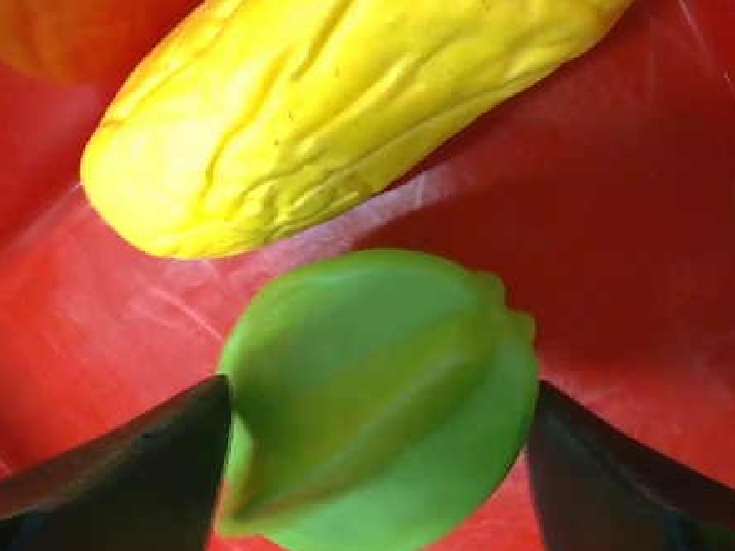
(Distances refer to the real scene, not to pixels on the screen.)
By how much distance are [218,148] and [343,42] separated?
3.0 cm

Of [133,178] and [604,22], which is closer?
[604,22]

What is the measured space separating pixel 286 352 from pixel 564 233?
0.069 metres

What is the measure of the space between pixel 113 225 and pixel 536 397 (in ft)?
0.308

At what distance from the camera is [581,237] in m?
0.148

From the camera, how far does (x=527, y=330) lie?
0.126 meters

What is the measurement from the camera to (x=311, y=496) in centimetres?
11.7

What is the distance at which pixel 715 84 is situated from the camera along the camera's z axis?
0.426ft

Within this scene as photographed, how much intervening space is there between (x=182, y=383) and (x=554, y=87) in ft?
0.442

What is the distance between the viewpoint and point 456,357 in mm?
114

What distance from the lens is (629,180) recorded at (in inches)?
5.54

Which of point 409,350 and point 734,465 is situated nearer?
point 409,350

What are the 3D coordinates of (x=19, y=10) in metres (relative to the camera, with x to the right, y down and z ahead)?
(-0.050, -0.038, 0.098)

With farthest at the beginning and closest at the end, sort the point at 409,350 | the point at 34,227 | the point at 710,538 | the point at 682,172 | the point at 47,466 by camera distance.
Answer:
the point at 34,227
the point at 682,172
the point at 409,350
the point at 47,466
the point at 710,538

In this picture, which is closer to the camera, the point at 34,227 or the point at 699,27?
the point at 699,27

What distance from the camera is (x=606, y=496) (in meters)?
0.089

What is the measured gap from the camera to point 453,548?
7.43 inches

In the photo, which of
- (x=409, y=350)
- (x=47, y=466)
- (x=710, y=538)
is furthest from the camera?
(x=409, y=350)

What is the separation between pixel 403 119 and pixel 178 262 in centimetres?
9.4

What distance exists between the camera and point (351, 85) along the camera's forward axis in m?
0.110

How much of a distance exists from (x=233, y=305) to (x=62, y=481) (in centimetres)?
9.8

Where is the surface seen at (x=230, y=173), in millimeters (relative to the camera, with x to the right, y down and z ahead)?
(-25, -18, 122)

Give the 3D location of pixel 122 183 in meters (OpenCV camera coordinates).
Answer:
(-0.049, -0.018, 0.133)
